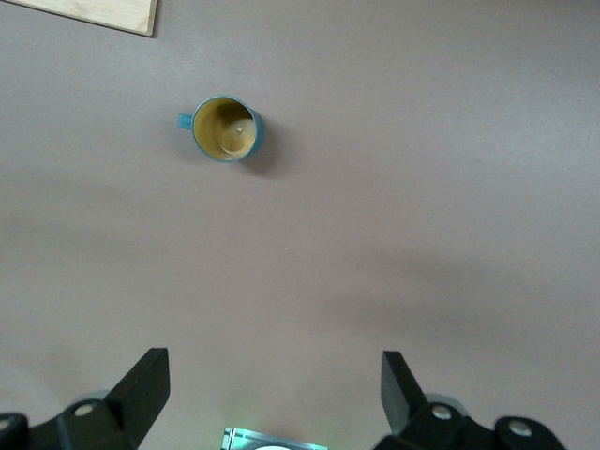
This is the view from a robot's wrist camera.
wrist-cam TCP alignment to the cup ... left 96 millimetres / up 158 millimetres
